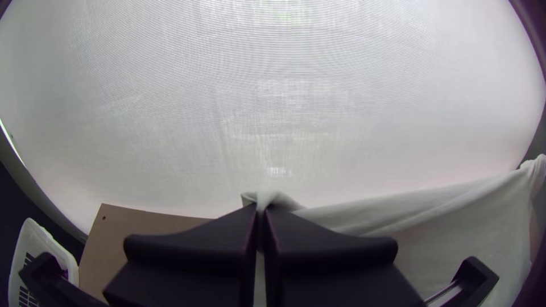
Input: Give the 3D distance separating the point at (420, 84) and the point at (419, 128). Use cm. Roughly is fine. Spell it out.
Output: Seven centimetres
Input: The point at (296, 131) — depth? Use cm. Roughly is fine. Spell it out.
Output: Twenty-three centimetres
Input: Estimate depth: the point at (389, 128). Use cm. Roughly is fine. Spell it out.
Output: Twenty-three centimetres
Input: What is the depth value of the point at (256, 124)? Use cm. Roughly is fine. Spell it out.
Output: Twenty-three centimetres
Input: If I'm looking through this camera, how far away is the point at (405, 119)? Use cm. Roughly is fine. Spell it out.
Output: Twenty-two centimetres
Input: Distance from camera: which is greater, the point at (401, 160) or the point at (420, 84)?
Output: The point at (401, 160)
Input: The point at (419, 128) — depth? Use cm. Roughly is fine. Spell it out.
Output: Twenty-three centimetres
